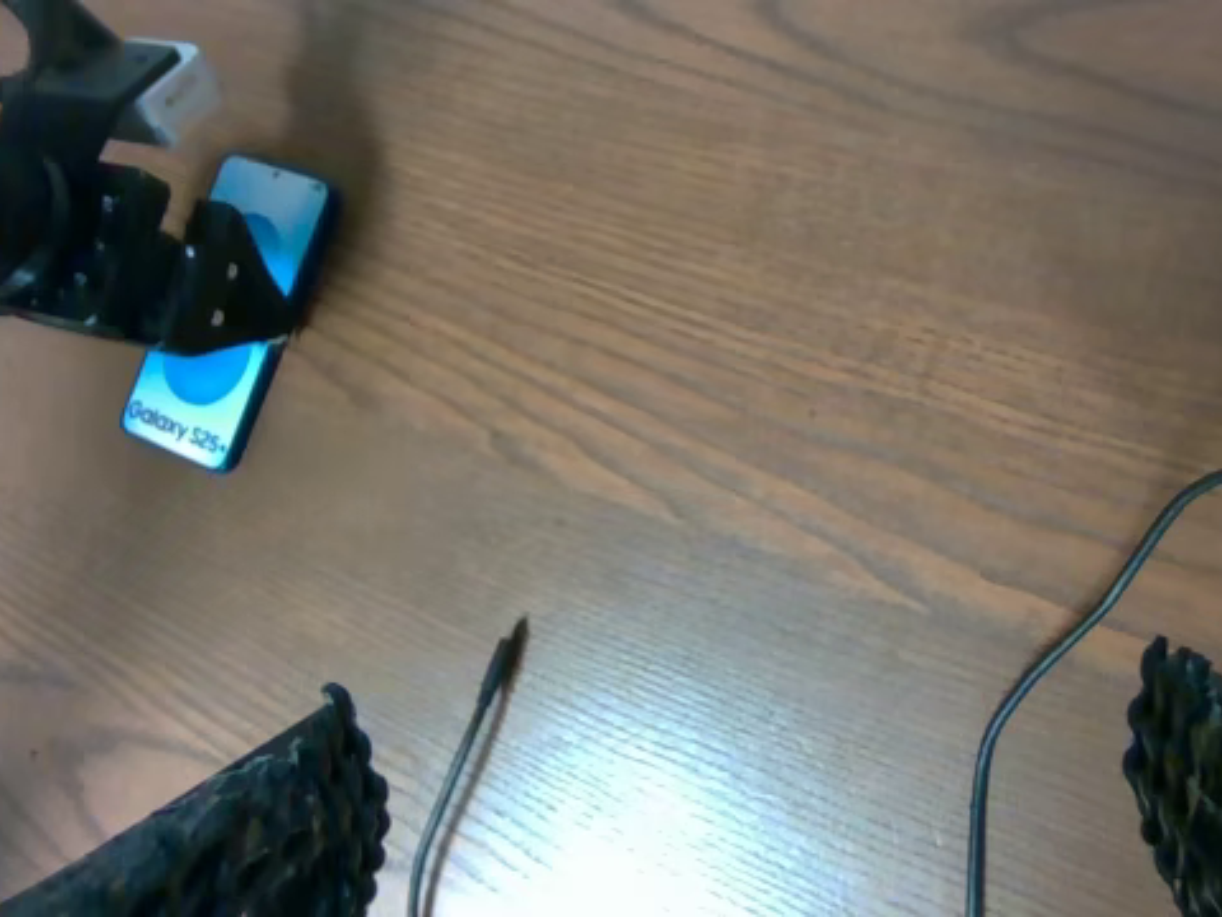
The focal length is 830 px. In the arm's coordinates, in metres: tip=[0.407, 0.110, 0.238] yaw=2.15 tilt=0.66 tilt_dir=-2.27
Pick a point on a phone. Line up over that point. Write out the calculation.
Phone: at (202, 393)
Spot straight below the gripper: (865, 662)
Gap right in the picture ≈ -0.325 m
Gap up in the picture ≈ 0.126 m
Picture right, in the arm's axes = (cos(yaw), sin(yaw)) = (cos(2.15), sin(2.15)) = (-0.547, 0.837)
Picture up, in the arm's axes = (-sin(yaw), cos(yaw)) = (-0.837, -0.547)
Move = gap right · picture right + gap up · picture up = -0.325 · (-0.547, 0.837) + 0.126 · (-0.837, -0.547) = (0.072, -0.341) m
Target = tip + move = (0.407, 0.110) + (0.072, -0.341) = (0.479, -0.231) m
Length of the move = √(0.072² + (-0.341)²) = 0.349 m
Lined up to begin with (within 0.02 m)? 0.349 ≥ 0.02, so no
